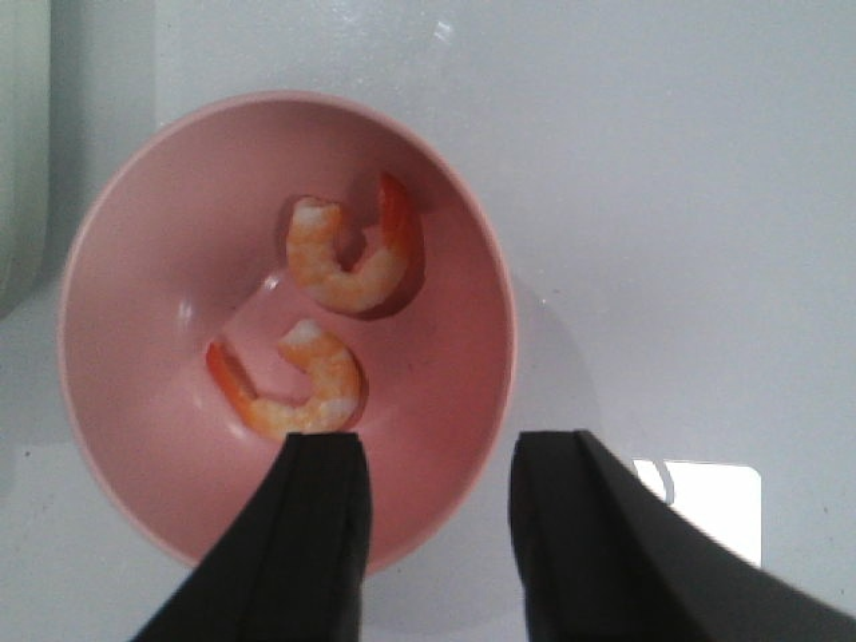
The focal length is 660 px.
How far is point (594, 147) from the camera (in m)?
0.230
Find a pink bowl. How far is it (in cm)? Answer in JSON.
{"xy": [177, 264], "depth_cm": 22.1}
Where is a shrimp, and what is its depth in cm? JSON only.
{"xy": [308, 347], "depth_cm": 23.2}
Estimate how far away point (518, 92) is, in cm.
23.5
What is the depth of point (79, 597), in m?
0.264
